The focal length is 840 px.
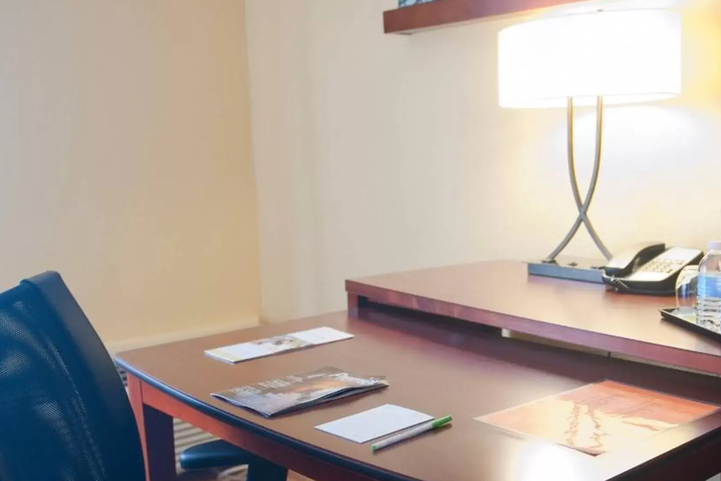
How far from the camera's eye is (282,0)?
120 inches

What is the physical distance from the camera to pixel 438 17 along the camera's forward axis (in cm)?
235

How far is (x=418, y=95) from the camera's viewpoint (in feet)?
8.47

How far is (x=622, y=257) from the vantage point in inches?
69.2

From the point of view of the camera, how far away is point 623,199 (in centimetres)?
204

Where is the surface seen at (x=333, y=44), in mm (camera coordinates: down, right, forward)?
(-655, -83, 2875)

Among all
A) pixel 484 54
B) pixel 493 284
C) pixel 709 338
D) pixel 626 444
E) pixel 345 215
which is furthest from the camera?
pixel 345 215

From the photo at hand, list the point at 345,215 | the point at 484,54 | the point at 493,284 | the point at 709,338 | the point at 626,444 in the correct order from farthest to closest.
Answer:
1. the point at 345,215
2. the point at 484,54
3. the point at 493,284
4. the point at 709,338
5. the point at 626,444

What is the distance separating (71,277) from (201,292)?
474mm

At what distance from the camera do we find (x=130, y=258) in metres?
3.02

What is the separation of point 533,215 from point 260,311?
1.44m

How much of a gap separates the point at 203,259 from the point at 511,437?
2207 mm

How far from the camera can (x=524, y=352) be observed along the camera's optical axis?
1.59m

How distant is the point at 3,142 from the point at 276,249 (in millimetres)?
985

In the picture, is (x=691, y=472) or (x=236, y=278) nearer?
(x=691, y=472)

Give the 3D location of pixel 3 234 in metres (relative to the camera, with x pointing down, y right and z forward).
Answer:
(-0.01, -1.11, 2.77)

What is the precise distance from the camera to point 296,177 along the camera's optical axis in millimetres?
3108

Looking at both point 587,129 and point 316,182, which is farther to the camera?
point 316,182

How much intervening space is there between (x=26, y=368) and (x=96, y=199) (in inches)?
72.2

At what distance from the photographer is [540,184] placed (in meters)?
2.24

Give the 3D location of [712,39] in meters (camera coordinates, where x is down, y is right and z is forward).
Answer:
(-0.45, 0.79, 1.84)

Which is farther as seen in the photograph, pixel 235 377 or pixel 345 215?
pixel 345 215

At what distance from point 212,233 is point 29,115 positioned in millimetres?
737
